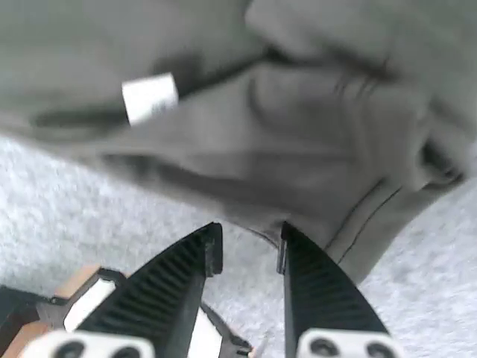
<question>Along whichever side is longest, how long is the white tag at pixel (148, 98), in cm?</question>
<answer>2.3 cm</answer>
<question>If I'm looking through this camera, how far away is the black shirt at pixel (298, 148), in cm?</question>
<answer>14.0 cm</answer>
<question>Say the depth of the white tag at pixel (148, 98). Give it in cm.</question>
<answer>13.5 cm</answer>
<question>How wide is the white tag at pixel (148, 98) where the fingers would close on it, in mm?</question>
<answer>14 mm</answer>
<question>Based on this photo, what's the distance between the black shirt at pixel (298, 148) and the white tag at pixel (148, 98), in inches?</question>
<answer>2.5 in</answer>
